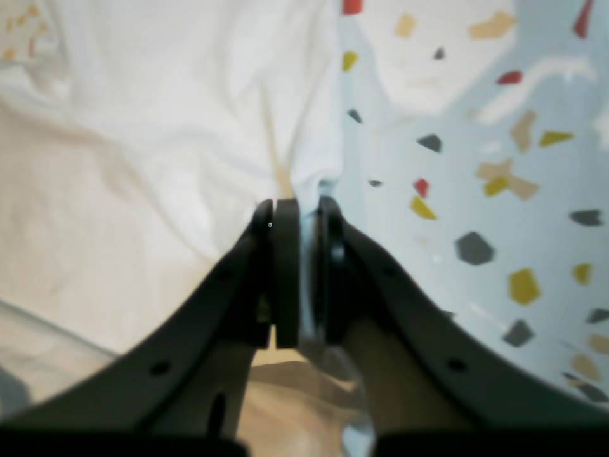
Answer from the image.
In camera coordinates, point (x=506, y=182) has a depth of 4.9 inches.
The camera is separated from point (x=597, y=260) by 4.6 inches.
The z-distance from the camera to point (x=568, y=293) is 4.8 inches.
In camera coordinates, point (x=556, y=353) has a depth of 4.9 inches.
